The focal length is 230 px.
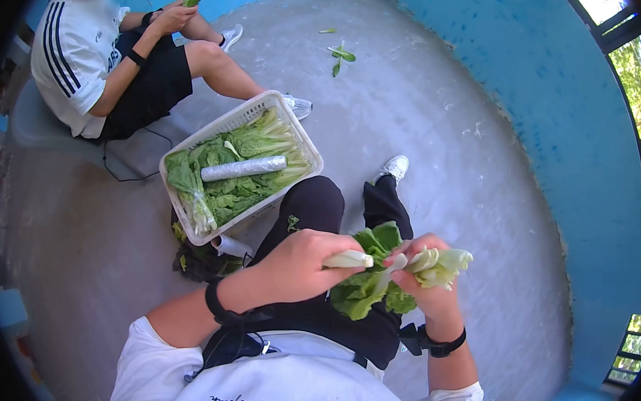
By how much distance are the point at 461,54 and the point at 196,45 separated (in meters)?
1.675

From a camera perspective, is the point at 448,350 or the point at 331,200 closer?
the point at 448,350

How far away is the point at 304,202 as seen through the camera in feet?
1.646

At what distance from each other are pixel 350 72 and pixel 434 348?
1.246 metres

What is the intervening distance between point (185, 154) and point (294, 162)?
41.3 cm

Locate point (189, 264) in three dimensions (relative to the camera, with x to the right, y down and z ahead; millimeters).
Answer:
(-576, 280, 875)

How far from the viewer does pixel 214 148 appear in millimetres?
774

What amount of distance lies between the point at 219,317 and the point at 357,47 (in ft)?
4.638

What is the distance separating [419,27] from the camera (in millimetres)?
1223

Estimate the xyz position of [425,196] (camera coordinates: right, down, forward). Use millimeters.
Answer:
(527, -19, 1080)

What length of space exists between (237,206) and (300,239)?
0.558 m

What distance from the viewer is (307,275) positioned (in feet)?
0.821

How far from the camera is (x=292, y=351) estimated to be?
13.84 inches

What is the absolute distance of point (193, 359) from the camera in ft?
0.807

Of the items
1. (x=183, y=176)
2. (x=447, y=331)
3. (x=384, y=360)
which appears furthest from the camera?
(x=183, y=176)

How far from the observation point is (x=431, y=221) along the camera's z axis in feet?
3.555

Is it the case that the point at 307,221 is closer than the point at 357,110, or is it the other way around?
the point at 307,221

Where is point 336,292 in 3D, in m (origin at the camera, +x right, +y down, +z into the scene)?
(0.025, 0.153, 0.366)

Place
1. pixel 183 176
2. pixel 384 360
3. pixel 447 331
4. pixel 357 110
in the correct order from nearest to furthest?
pixel 447 331
pixel 384 360
pixel 183 176
pixel 357 110

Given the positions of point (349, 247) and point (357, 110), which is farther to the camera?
point (357, 110)

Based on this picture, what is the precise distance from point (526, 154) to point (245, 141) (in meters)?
1.898

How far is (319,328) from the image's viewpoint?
41.3cm

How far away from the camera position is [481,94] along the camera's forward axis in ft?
4.068
